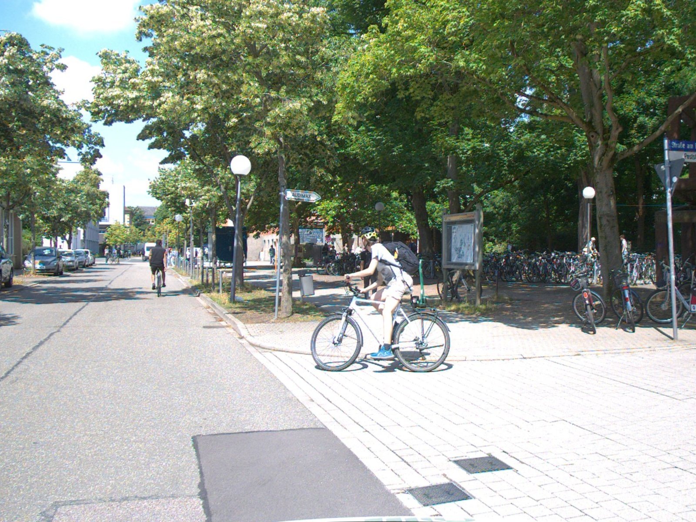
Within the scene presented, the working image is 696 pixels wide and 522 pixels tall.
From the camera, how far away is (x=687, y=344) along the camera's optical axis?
31.9 ft

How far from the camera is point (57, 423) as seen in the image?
631 cm

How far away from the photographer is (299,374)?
8907 millimetres

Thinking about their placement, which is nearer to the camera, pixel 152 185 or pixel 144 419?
pixel 144 419

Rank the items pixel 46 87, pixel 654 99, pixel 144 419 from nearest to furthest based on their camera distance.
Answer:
pixel 144 419 < pixel 46 87 < pixel 654 99

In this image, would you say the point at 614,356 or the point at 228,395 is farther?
the point at 614,356

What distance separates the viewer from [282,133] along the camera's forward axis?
14.2 metres

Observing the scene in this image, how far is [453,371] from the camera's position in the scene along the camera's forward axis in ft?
28.5

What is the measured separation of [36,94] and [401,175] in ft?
37.0

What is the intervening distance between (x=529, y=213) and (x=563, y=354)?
42669 mm

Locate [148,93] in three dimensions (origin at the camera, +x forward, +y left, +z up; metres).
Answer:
(20.77, 5.82, 4.65)

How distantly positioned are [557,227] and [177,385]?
4649 cm

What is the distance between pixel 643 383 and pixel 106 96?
18434 millimetres

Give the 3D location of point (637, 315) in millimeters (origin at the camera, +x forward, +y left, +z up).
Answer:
(11917, -5010, -899)

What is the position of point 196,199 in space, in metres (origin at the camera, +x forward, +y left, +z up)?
(33.42, 7.09, 2.76)

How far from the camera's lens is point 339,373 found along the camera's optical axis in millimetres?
8821

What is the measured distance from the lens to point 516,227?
175ft

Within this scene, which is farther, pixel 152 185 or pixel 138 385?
pixel 152 185

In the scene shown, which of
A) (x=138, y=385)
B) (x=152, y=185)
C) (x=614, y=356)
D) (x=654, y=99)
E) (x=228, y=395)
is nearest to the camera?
(x=228, y=395)

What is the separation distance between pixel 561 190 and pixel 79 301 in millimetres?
30472

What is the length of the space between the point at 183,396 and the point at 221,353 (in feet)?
10.8

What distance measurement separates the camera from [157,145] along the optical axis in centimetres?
2603

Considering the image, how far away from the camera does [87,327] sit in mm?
14217
